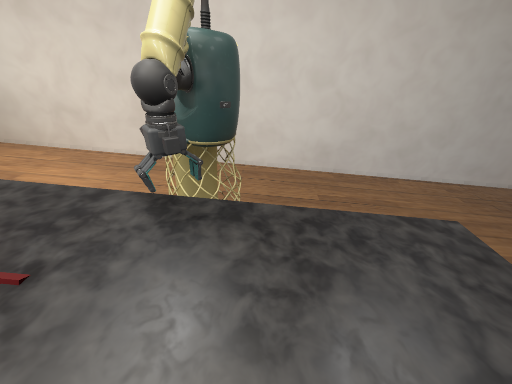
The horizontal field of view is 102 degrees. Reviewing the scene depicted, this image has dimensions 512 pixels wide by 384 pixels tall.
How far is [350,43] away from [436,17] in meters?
0.922

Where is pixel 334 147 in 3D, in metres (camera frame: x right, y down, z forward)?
(1.177, -0.667, 3.116)

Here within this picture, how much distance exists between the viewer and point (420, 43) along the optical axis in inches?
96.25

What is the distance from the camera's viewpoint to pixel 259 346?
0.254 m

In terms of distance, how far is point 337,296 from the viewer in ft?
1.049

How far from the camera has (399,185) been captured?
3.090 meters

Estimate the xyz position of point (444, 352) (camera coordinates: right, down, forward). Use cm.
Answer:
(23.9, 20.4, 26.4)

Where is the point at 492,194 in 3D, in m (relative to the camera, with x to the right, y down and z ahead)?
(3.495, 0.037, 3.070)

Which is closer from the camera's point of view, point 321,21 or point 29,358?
point 29,358

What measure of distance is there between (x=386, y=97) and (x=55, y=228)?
3.421 m

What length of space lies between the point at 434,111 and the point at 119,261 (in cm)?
379.7

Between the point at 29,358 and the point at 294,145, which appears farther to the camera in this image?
the point at 294,145

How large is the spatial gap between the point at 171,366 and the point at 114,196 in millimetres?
413

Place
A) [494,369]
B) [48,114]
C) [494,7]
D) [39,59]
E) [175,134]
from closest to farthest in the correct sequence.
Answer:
[494,369] → [175,134] → [494,7] → [39,59] → [48,114]

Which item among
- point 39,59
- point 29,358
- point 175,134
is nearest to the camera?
point 29,358

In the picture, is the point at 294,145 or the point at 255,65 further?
the point at 294,145

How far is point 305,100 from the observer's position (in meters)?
2.813

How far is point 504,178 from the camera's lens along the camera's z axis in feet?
10.588

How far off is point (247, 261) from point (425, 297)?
0.951ft

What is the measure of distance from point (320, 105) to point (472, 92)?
1911 mm

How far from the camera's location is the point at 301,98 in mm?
2803

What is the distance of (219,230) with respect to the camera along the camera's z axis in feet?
1.405

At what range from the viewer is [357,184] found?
9.874 ft
